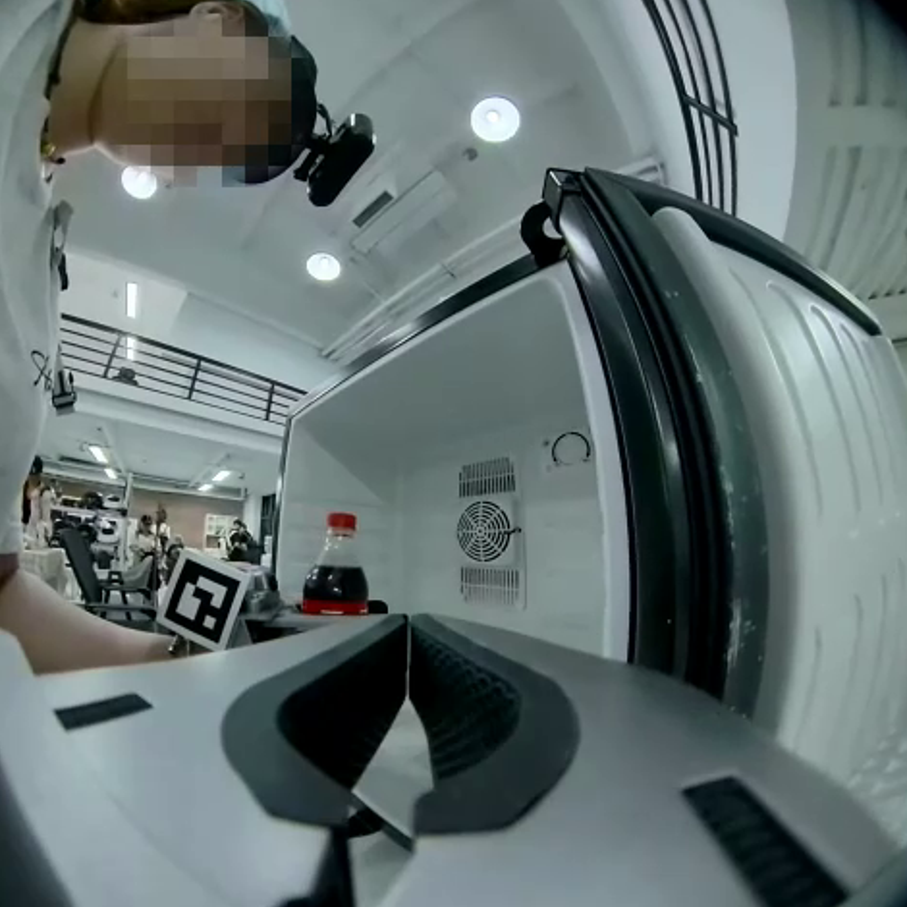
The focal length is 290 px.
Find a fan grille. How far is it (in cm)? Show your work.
Pixel: (487, 531)
Edge pixels: (460, 519), (508, 543)
Apparent size = sqrt((508 - 460)^2 + (543 - 519)^2) = 54 px
Physical size ≈ 7.4 cm
Distance = focal length * physical size / apparent size = 290 * 7.4 / 54 = 39.7 cm
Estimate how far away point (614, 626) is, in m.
0.106
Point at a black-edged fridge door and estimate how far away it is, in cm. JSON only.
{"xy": [664, 433], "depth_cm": 7.6}
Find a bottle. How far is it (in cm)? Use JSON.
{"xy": [334, 574], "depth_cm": 24.8}
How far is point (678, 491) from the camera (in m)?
0.071
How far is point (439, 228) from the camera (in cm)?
317.2
